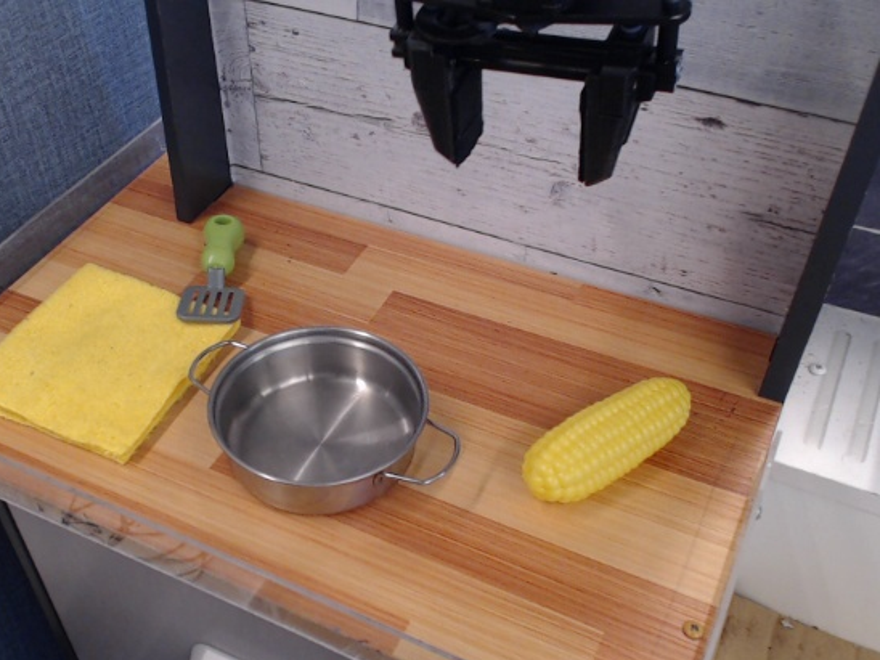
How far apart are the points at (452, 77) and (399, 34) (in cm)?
2.4
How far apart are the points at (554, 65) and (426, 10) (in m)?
0.049
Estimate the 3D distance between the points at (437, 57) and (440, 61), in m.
0.002
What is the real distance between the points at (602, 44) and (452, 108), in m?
0.057
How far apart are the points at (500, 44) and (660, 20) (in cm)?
5.6
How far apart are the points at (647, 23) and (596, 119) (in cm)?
3.6
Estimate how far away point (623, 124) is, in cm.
32.3
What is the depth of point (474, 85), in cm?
36.5
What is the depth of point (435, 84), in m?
0.342
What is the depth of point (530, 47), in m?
0.327
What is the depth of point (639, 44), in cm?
30.8
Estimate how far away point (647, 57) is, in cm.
31.4
